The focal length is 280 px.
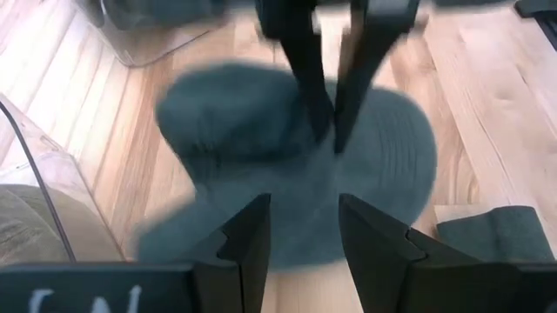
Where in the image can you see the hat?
(260,138)

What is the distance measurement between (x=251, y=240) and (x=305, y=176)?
11.5cm

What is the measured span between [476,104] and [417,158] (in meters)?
0.17

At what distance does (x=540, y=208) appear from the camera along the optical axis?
9.65 inches

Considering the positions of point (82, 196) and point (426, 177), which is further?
point (82, 196)

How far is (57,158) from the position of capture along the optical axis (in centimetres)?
26.5

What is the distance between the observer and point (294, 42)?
0.13 metres

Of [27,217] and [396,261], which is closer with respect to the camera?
[396,261]

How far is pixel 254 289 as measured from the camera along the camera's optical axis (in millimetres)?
73

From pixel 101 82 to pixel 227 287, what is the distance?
339 millimetres

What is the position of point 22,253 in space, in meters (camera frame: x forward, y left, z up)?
(0.134, 0.124, -0.045)

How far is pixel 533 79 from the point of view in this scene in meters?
0.31

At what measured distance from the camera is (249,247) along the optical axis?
0.07 metres

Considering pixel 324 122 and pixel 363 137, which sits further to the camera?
pixel 363 137

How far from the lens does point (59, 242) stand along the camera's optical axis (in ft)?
0.49

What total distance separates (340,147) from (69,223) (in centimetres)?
20.2

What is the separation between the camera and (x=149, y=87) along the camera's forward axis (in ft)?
1.00

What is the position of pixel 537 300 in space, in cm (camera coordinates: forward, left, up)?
(3.6, -3.3, -1.8)
